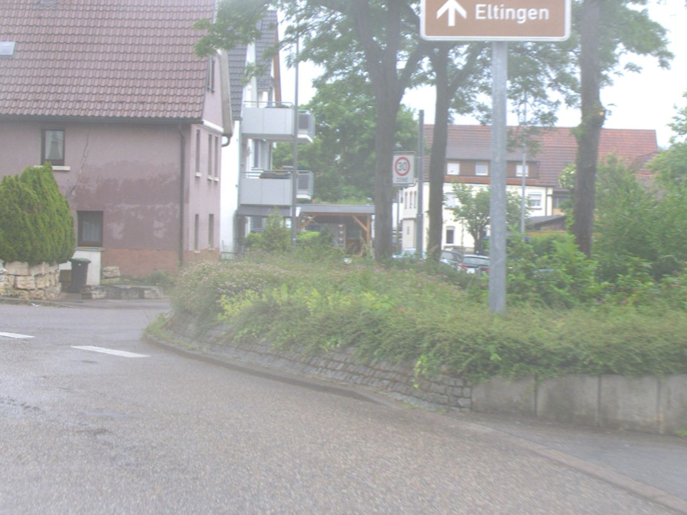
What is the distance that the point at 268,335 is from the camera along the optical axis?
17774mm

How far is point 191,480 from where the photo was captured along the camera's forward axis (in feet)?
33.9

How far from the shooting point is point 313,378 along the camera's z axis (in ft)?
51.5

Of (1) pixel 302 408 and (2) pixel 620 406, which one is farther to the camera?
(1) pixel 302 408

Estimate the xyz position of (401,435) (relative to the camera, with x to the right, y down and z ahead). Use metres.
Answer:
(0.41, 1.27, 12.23)

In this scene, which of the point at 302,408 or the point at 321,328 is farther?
the point at 321,328

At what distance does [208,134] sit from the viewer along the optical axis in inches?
2008

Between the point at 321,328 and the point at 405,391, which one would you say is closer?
the point at 405,391

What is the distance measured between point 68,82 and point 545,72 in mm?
25805

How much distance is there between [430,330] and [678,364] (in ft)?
7.12

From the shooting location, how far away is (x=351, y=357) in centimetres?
1537

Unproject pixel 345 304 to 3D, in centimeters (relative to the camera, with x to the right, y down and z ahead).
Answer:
(2, 46, 1689)

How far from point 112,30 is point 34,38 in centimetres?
235

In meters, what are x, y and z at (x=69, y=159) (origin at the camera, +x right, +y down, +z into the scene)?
(-8.09, -2.87, 50.50)

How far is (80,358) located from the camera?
18.2 meters

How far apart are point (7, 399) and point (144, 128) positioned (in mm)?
36319

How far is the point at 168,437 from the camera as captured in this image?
1215cm

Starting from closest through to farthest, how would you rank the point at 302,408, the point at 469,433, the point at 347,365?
the point at 469,433 → the point at 302,408 → the point at 347,365

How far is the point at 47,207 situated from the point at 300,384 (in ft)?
81.8

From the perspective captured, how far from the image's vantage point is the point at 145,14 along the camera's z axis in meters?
52.5

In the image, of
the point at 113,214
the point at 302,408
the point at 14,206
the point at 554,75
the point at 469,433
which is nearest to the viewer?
the point at 469,433

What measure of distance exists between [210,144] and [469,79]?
23.2 metres

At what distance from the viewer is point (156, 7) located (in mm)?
52664
